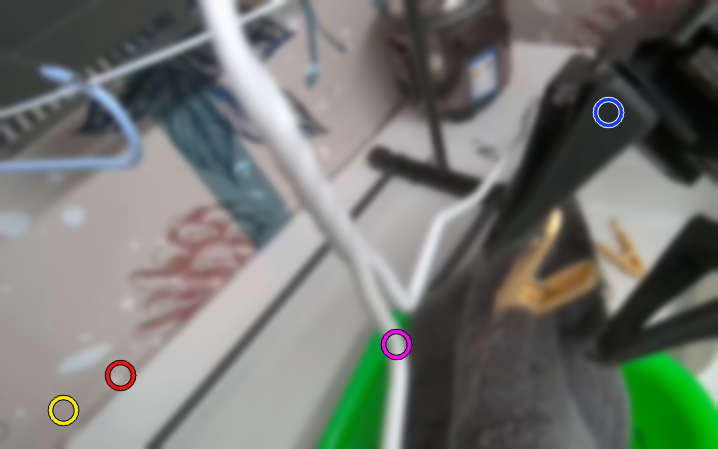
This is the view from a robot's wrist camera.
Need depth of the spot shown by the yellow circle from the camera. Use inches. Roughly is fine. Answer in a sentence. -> The z-distance from the camera to the spot shown by the yellow circle is 23 inches.
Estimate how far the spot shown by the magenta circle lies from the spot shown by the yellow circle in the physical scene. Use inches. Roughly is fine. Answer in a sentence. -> The actual distance between the spot shown by the yellow circle and the spot shown by the magenta circle is close to 28 inches.
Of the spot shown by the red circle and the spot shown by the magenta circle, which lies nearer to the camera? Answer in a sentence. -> Of the spot shown by the red circle and the spot shown by the magenta circle, the camera is closer to the spot shown by the magenta circle.
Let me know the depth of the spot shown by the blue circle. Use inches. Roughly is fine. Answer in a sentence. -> The photo places the spot shown by the blue circle at a depth of 5 inches.
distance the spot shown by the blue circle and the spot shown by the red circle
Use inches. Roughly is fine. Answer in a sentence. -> Measured point to point, the spot shown by the blue circle and the spot shown by the red circle are 28 inches apart.
